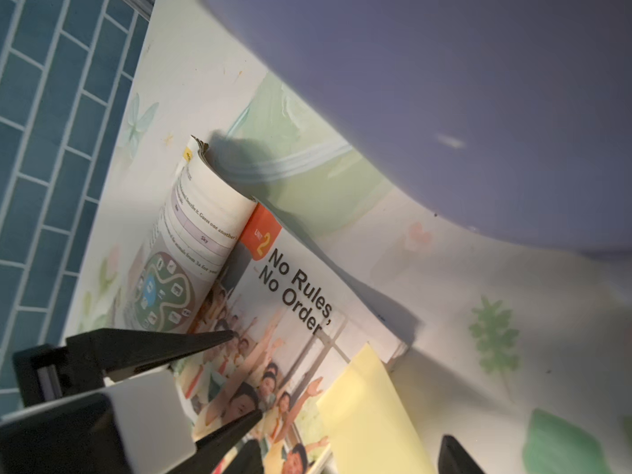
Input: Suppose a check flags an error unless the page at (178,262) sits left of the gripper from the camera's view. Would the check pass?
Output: yes
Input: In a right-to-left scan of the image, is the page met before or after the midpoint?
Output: after
